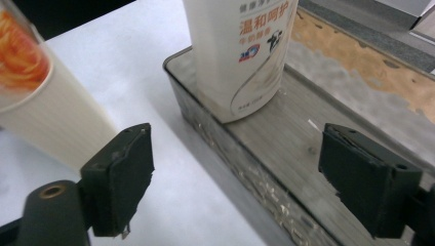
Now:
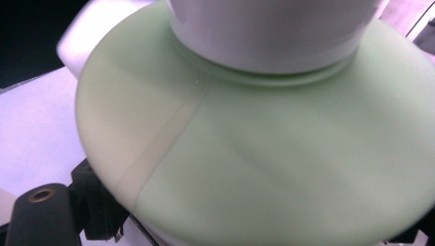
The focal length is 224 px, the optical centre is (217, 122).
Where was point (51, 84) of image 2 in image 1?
[116, 19]
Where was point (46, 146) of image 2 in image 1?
[113, 67]
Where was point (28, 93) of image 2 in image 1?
[97, 26]
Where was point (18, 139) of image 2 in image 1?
[92, 61]
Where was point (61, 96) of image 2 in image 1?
[124, 29]
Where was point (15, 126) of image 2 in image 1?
[89, 51]
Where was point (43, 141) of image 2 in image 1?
[111, 64]
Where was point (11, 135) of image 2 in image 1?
[86, 58]
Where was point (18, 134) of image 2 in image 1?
[91, 58]
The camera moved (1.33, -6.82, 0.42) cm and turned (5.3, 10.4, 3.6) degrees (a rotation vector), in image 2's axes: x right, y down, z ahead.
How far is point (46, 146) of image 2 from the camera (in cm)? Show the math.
Same point in image 1: (113, 67)
Lens distortion: small
With the camera's turn undone = (113, 67) rotated by (-5.3, -10.4, -3.6) degrees = (58, 92)
Disparity in y = 92 - 146 = -54 px
Pixels from centre = 92 - 122 = -30 px
Depth = (focal length × move down - pixels from centre × move ahead) / disparity = (224 × (-6.82) - (-30) × 0.42) / (-54) = (-1527.68 - (-12.6)) / (-54) = -1515.08 / (-54) = 28.1 cm
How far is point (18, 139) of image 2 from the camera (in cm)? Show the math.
Same point in image 1: (92, 61)
Lens distortion: small
With the camera's turn undone = (92, 61) rotated by (-5.3, -10.4, -3.6) degrees = (32, 86)
Disparity in y = 86 - 139 = -53 px
Pixels from centre = 86 - 122 = -36 px
Depth = (focal length × move down - pixels from centre × move ahead) / disparity = (224 × (-6.82) - (-36) × 0.42) / (-53) = (-1527.68 - (-15.12)) / (-53) = -1512.56 / (-53) = 28.5 cm
